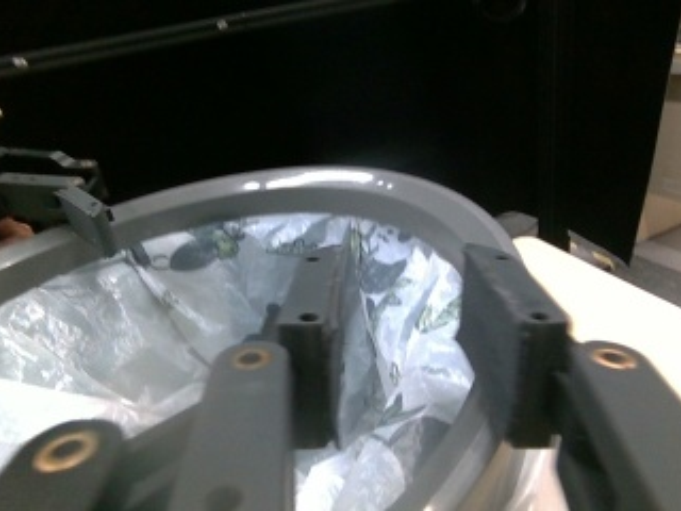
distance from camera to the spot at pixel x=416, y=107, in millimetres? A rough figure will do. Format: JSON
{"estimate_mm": 1492}
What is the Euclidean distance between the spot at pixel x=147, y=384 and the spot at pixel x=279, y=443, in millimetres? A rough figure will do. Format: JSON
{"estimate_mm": 194}
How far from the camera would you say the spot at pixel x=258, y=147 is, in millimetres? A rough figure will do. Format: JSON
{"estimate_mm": 1347}
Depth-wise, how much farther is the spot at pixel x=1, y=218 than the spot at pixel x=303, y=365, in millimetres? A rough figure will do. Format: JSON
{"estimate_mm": 171}
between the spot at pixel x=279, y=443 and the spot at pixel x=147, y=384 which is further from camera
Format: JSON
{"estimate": "spot at pixel x=147, y=384"}
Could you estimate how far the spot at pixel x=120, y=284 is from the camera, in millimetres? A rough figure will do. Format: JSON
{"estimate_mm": 236}
